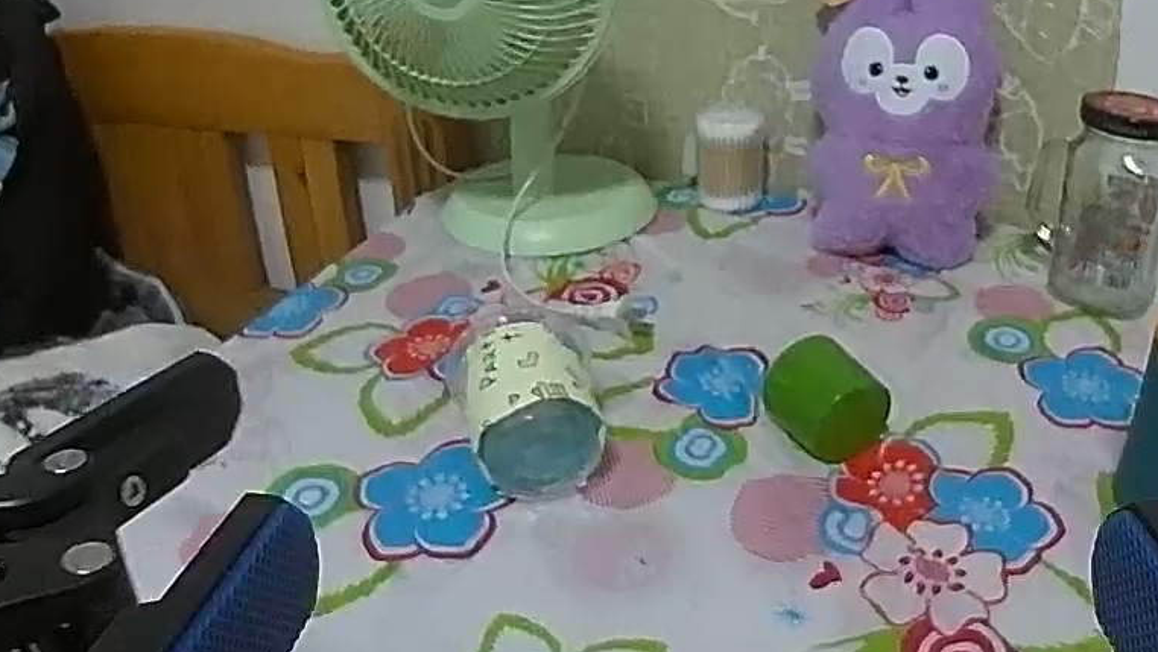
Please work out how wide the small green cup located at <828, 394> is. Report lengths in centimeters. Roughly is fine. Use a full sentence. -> The physical width of the small green cup located at <828, 394> comes out to 7 cm.
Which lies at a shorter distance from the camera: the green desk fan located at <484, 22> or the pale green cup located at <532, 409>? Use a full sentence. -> Measured from the camera, the closer of the green desk fan located at <484, 22> and the pale green cup located at <532, 409> is the pale green cup.
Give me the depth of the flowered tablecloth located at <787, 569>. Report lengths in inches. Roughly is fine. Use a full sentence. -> The flowered tablecloth located at <787, 569> sits 15 in from the camera.
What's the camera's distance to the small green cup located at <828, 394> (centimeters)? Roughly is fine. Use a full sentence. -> In this image, the depth of the small green cup located at <828, 394> is roughly 44 cm.
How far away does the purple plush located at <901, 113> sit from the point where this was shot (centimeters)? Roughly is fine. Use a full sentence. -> The purple plush located at <901, 113> lies at roughly 63 cm from the camera.
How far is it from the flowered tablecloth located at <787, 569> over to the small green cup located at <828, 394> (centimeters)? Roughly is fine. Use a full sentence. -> The flowered tablecloth located at <787, 569> and the small green cup located at <828, 394> are 9 cm apart.
